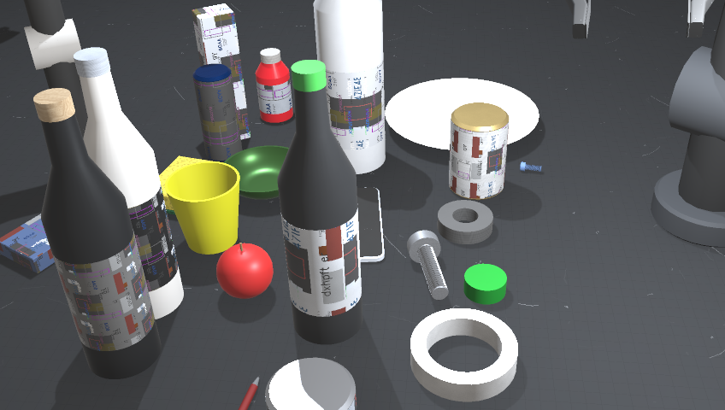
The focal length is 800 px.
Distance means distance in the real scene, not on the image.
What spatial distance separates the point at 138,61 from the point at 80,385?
80.2cm

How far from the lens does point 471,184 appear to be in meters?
1.034

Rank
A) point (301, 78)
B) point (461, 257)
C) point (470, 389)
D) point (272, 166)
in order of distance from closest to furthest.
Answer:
point (301, 78) → point (470, 389) → point (461, 257) → point (272, 166)

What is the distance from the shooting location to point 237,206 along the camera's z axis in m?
0.963

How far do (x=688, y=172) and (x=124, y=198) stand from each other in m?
0.650

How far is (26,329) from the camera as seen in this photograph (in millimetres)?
875

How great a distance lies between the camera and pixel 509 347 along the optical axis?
31.27 inches

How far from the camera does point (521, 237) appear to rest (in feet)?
3.222

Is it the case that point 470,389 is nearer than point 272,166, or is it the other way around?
point 470,389

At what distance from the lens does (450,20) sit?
5.147 ft

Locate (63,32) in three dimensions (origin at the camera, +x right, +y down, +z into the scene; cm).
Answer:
(-37.8, -21.9, 100.7)

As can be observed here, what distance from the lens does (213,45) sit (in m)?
1.108

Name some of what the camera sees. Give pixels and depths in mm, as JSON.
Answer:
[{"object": "cylinder", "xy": [485, 284], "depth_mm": 881}, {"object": "plate", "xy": [439, 97], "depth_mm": 1277}, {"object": "can", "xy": [217, 111], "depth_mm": 1103}, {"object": "bolt", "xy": [427, 255], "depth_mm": 914}]

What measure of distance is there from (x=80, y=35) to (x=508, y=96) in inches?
33.88

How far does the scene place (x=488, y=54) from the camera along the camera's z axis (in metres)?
1.430

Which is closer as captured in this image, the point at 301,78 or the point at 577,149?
the point at 301,78

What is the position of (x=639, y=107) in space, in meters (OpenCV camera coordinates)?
(0.434, -0.153, 1.247)

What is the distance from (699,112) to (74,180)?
66.3cm
